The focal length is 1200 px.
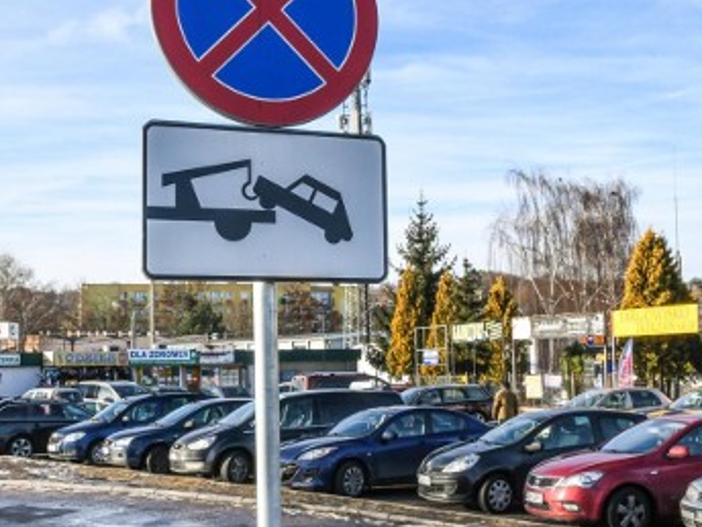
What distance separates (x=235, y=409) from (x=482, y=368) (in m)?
38.0

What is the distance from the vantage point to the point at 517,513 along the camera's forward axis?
16.7 metres

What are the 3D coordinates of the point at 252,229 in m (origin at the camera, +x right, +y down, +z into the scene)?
(-0.27, -0.09, 3.23)

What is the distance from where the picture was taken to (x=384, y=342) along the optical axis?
69928mm

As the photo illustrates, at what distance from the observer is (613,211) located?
65.6m

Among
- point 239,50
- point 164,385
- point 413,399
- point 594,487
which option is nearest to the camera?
point 239,50

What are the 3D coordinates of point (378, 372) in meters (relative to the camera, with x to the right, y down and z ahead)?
(1.58, 6.27, 68.82)

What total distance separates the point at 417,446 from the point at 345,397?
12.0ft

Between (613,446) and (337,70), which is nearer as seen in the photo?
(337,70)

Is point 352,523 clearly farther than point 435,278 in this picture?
No

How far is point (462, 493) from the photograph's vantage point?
16629mm

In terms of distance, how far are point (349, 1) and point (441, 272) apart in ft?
207

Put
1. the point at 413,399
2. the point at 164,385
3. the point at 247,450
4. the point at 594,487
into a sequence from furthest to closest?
the point at 164,385 > the point at 413,399 > the point at 247,450 > the point at 594,487

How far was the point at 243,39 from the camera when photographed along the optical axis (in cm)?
341

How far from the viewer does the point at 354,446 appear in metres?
19.0

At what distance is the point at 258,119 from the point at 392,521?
39.5 feet

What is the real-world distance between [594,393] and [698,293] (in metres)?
43.8

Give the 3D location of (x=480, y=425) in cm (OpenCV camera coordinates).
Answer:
(216, 271, 2001)

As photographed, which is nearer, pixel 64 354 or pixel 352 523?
pixel 352 523

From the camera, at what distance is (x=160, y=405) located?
92.6ft

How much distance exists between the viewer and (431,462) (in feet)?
56.9

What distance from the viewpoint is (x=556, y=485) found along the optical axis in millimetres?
14818

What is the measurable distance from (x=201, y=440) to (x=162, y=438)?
2.65 m
